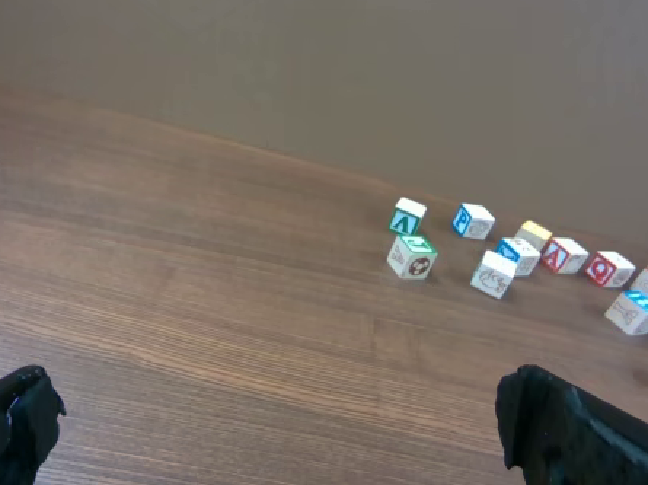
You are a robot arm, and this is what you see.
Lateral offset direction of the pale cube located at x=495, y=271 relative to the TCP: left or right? right
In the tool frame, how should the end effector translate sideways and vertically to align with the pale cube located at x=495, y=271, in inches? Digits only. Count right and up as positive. [7.7, -6.3]
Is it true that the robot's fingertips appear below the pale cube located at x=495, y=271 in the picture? yes
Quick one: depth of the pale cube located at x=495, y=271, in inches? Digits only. 17.2
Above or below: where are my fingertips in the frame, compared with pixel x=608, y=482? above
